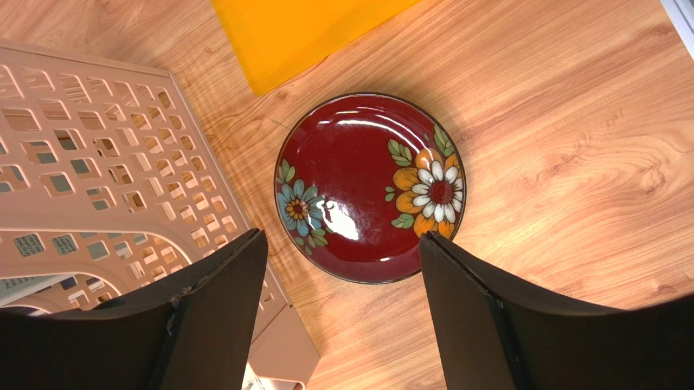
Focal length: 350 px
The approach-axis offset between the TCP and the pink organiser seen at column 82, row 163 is 69 millimetres.
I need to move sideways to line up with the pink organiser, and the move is 162 millimetres left.
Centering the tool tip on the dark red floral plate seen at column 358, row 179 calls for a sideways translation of 14 millimetres right.
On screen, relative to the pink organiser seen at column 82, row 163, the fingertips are lower.
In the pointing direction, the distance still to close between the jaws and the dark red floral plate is 114 millimetres.
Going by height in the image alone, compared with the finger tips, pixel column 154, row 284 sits lower.
